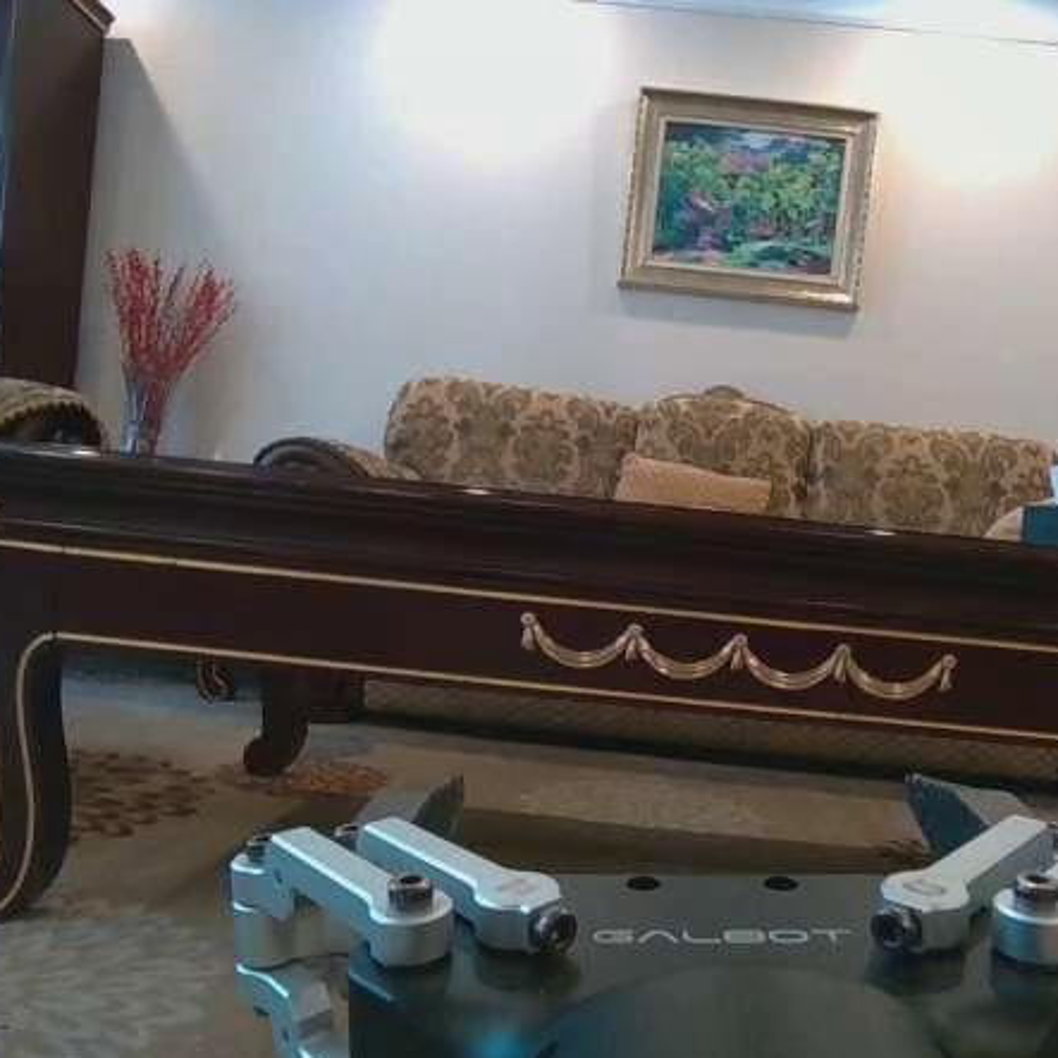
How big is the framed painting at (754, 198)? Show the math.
True size ≈ 77.4 cm
Edges: (632, 186), (865, 210)
Size in pixels = √((865 − 632)² + (210 − 186)²) = 234 px
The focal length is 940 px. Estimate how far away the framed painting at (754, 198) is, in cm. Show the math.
Depth = focal length × true size ÷ size in pixels = 940 × 77.4 ÷ 234 = 310.9 cm
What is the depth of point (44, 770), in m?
1.01
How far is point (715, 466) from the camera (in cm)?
280.1
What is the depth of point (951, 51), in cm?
307.6
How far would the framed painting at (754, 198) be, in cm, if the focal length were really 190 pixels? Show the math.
Depth = focal length × true size ÷ size in pixels = 190 × 77.4 ÷ 234 = 62.8 cm
